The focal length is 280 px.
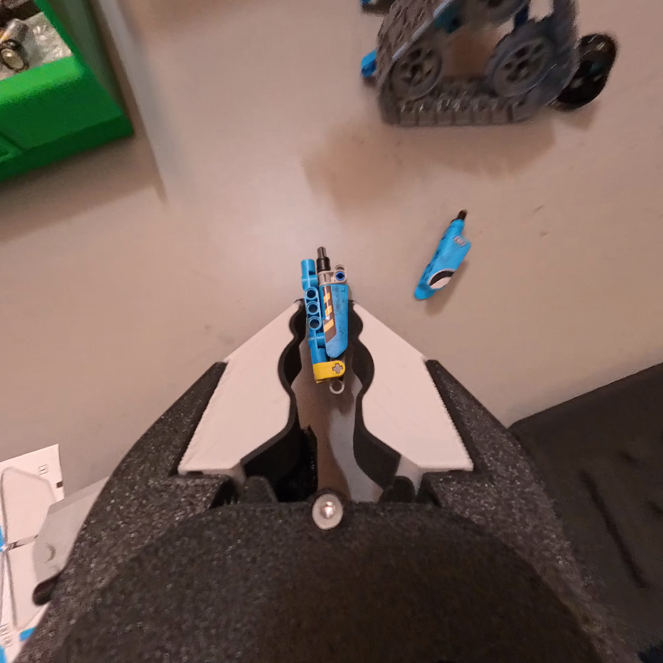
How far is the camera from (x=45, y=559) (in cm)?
11.5

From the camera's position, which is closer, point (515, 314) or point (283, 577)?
point (283, 577)

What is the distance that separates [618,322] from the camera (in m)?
0.160

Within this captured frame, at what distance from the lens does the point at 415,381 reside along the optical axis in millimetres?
86

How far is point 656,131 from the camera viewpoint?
183 millimetres

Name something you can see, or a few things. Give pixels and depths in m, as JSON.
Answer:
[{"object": "small blue brick assembly", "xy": [326, 315], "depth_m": 0.137}, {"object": "green bin", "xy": [54, 93], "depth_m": 0.146}]

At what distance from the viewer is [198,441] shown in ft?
0.223

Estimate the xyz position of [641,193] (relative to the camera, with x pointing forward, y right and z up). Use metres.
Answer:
(0.175, 0.195, 0.087)

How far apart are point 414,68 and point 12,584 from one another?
14.29 inches

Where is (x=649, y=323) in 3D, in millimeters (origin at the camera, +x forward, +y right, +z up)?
(160, 182, 5)

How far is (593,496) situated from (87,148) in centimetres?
35.5

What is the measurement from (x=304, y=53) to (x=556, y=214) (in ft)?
0.690

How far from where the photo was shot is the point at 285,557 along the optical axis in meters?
0.046

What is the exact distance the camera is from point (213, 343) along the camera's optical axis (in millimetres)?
166

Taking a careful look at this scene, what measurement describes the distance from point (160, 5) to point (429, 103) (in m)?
0.227

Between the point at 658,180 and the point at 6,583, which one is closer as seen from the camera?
the point at 6,583

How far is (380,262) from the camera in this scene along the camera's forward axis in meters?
0.173

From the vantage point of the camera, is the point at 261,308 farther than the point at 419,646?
Yes
